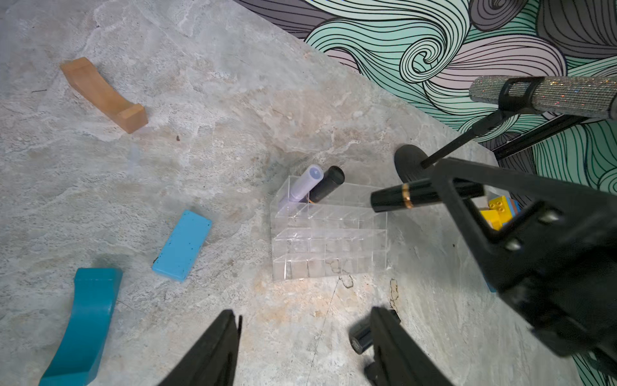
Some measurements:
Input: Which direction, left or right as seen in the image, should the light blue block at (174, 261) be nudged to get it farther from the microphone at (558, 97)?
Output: left
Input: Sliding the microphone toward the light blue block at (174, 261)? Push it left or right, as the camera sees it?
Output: left
